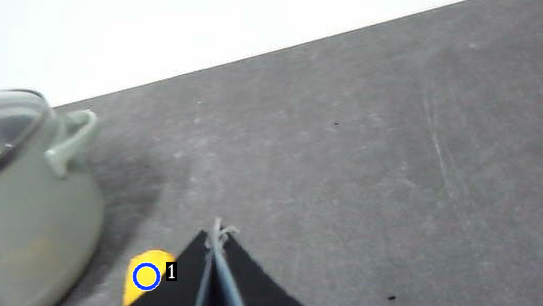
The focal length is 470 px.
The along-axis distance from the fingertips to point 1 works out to 14.1 cm.
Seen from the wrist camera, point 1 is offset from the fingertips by 4.7 cm left.
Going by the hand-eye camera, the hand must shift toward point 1 down.
